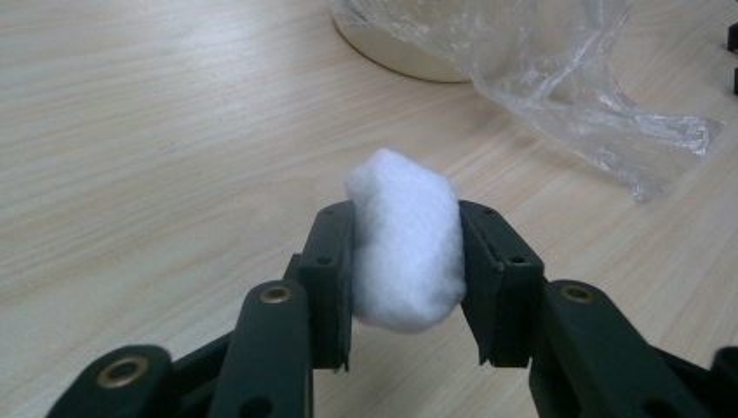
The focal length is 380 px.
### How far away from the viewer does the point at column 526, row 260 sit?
3.0in

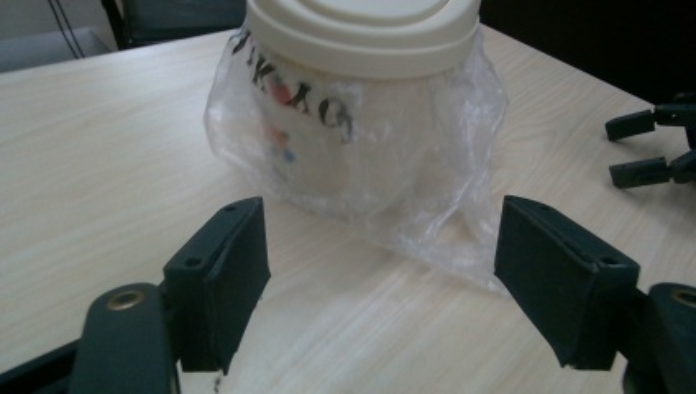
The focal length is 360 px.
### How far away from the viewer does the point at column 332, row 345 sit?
7.9in

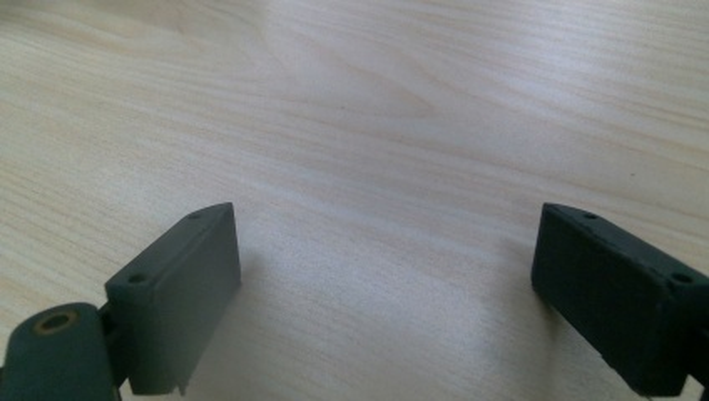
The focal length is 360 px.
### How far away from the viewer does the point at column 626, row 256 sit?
2.5in

